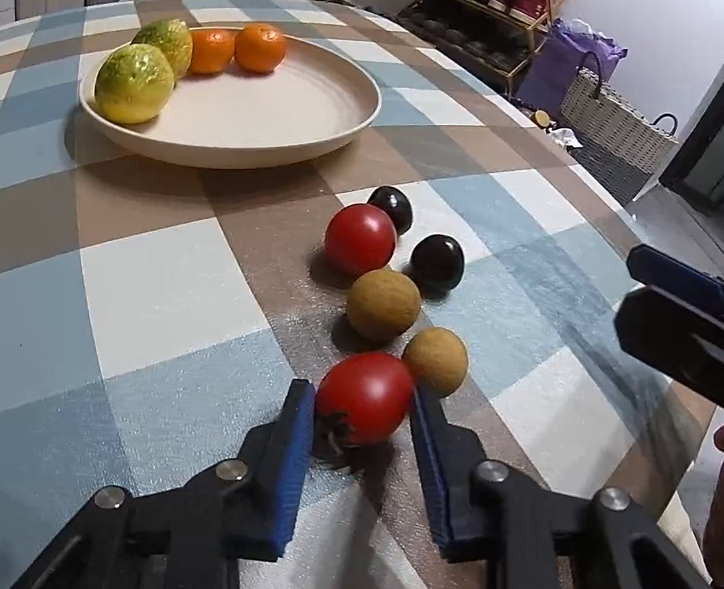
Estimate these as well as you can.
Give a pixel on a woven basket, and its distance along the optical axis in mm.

(612, 130), 963 mm

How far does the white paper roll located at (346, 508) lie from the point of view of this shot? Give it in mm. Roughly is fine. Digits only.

Not in frame.

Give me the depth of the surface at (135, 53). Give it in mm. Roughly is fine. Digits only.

184

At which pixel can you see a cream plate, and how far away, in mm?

(239, 153), 187 mm

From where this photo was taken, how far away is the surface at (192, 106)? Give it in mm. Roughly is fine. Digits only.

248

